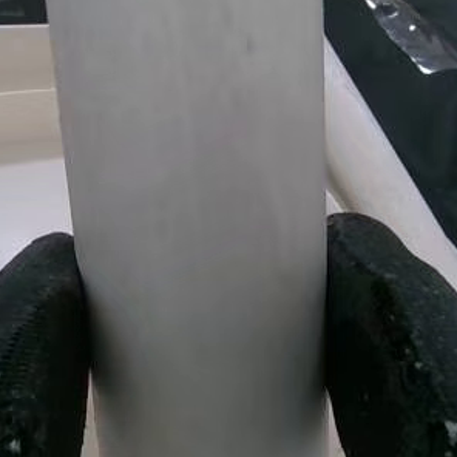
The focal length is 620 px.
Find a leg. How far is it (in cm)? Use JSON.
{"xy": [187, 127], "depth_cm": 7.2}
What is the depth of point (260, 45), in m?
0.073
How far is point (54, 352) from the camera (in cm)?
7.3
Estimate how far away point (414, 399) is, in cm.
6.2
